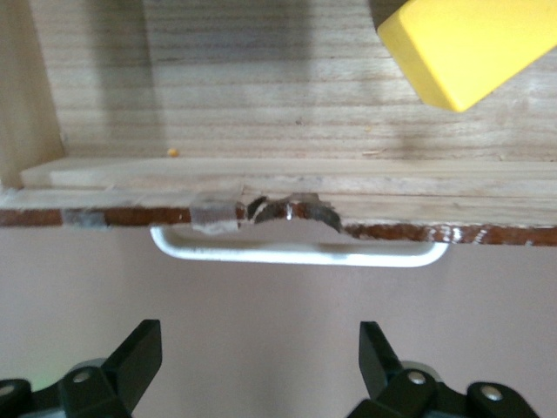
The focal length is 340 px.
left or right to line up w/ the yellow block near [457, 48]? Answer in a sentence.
Measured against the claw, the yellow block near [457, 48] lies right.
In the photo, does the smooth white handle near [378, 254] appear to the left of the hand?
No.
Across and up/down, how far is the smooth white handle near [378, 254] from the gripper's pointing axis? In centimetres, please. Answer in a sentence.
It's 6.5 centimetres to the right and 3.6 centimetres up in the gripper's frame.
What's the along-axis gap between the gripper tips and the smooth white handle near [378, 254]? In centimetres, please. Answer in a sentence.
Measured along the approach axis, the fingertips are short of the smooth white handle near [378, 254] by 2.9 centimetres.
